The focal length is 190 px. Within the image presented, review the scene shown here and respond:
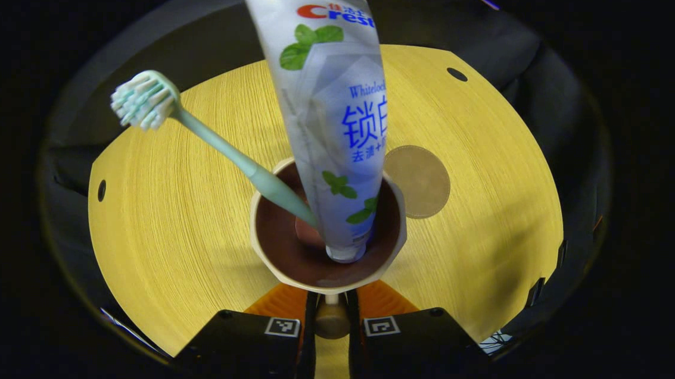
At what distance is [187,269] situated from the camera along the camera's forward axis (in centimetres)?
19.4

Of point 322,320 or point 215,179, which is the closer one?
point 322,320

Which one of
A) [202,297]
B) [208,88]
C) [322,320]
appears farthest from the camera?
[208,88]

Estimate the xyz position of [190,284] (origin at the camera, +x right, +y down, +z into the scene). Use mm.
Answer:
(-221, 162, 187)

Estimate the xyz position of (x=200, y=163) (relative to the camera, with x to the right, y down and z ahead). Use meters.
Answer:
(-0.216, -0.047, 0.243)

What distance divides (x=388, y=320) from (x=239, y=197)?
23.7cm

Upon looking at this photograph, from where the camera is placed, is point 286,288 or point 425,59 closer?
point 286,288

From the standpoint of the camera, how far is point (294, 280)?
88 mm

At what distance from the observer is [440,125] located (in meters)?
0.287

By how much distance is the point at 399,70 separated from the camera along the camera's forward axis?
0.321 metres

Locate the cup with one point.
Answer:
(304,261)

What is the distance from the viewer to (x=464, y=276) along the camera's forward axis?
0.214 m

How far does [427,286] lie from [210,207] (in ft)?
1.077

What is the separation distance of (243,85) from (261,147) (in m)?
0.169

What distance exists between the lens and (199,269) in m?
0.197

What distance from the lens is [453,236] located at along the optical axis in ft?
0.760

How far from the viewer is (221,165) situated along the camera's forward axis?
0.244m

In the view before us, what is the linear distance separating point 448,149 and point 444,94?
0.546 ft
